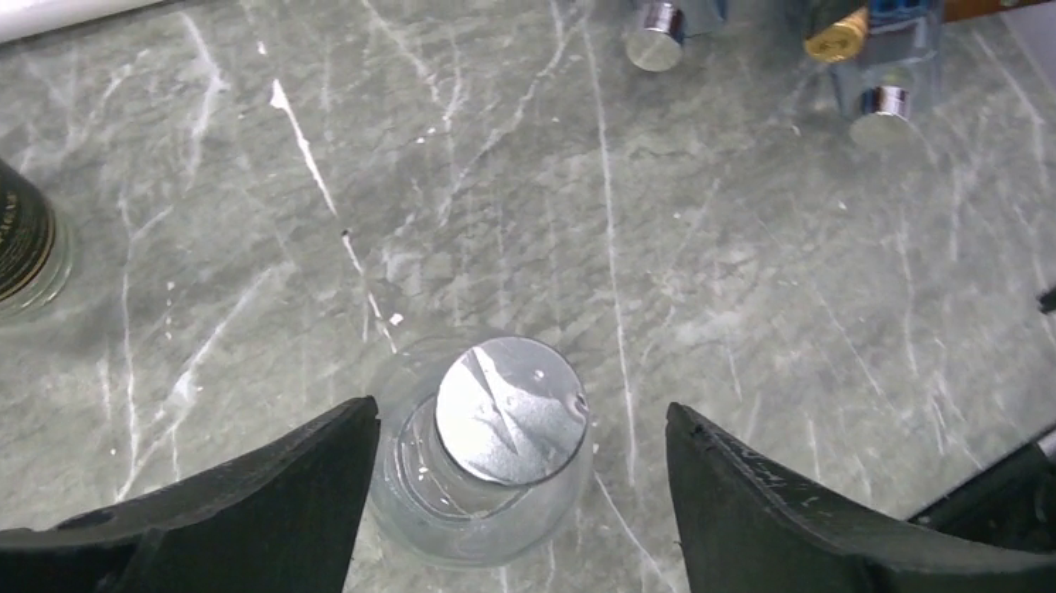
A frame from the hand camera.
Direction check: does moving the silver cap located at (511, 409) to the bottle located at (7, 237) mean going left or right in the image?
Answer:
left
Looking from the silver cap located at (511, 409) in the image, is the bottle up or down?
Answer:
up
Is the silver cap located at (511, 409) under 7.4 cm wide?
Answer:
yes
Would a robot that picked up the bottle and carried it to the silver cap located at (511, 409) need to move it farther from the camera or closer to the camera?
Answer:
closer
